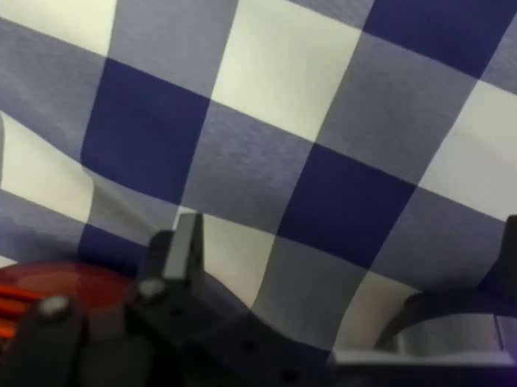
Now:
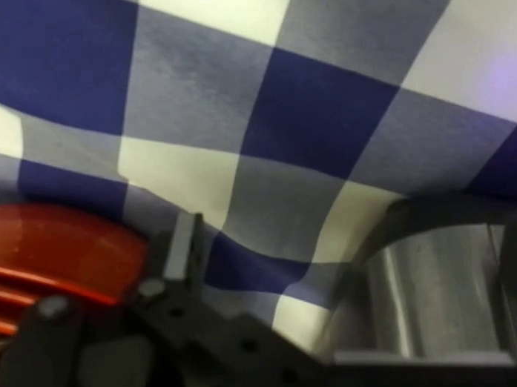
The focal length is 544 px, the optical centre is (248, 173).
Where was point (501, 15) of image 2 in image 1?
[499, 131]
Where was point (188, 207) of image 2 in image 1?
[223, 283]
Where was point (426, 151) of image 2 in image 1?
[439, 248]
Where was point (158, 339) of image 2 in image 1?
on the gripper
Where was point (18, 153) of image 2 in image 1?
[84, 218]
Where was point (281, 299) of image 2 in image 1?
out of view
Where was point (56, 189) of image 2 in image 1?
[109, 255]
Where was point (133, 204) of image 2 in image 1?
hidden
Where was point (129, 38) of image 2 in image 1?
[198, 125]
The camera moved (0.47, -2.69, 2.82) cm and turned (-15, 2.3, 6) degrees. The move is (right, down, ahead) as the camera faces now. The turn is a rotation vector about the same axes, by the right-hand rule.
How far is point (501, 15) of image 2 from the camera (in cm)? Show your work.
Match in image 1: (499, 131)
Lens distortion: small
Without the rotation = (499, 131) rotated by (15, -2.3, -6) degrees = (474, -43)
Disparity in y = -43 - 15 = -58 px
Pixels from centre = -43 - 173 = -216 px
Depth = (focal length · move down - pixels from centre · move ahead) / disparity = (544 · (-2.69) - (-216) · 2.82) / (-58) = (-1463.36 - (-609.12)) / (-58) = -854.24 / (-58) = 14.7 cm
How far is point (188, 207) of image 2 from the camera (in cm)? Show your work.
Match in image 1: (223, 283)
Lens distortion: small
Without the rotation = (223, 283) rotated by (15, -2.3, -6) degrees = (206, 143)
Disparity in y = 143 - 207 = -64 px
Pixels from centre = 143 - 173 = -30 px
Depth = (focal length · move down - pixels from centre · move ahead) / disparity = (544 · (-2.69) - (-30) · 2.82) / (-64) = (-1463.36 - (-84.6)) / (-64) = -1378.76 / (-64) = 21.5 cm
